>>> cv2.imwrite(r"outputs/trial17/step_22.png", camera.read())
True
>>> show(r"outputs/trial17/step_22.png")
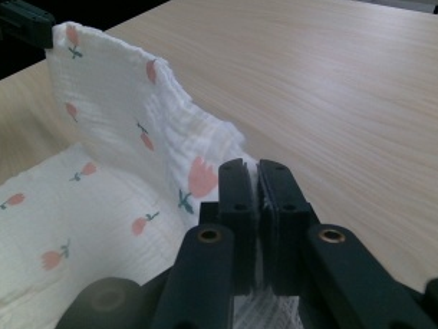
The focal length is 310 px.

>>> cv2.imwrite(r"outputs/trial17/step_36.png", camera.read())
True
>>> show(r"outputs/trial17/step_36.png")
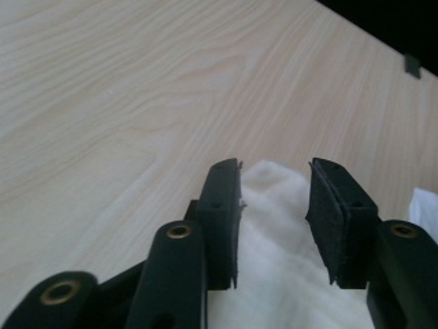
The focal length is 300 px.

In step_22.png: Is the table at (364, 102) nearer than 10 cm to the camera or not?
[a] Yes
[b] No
b
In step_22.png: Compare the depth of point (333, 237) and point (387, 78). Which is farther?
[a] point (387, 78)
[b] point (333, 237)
a
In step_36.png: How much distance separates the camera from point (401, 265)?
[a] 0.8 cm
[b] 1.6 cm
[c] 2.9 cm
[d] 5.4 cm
d
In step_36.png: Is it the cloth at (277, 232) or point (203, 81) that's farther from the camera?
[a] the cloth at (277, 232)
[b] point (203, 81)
b
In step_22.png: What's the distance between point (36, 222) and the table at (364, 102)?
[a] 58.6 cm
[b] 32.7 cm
b
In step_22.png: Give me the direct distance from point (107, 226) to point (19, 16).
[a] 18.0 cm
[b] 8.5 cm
a
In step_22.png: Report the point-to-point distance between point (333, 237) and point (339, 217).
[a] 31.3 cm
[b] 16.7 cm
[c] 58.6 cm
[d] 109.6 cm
b
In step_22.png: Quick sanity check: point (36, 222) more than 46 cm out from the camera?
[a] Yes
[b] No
b
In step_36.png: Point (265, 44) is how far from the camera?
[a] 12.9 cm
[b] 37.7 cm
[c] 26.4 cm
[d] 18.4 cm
c
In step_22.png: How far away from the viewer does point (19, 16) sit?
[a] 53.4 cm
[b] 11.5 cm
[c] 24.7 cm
c
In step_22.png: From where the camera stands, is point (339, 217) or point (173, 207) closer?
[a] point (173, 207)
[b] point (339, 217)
b
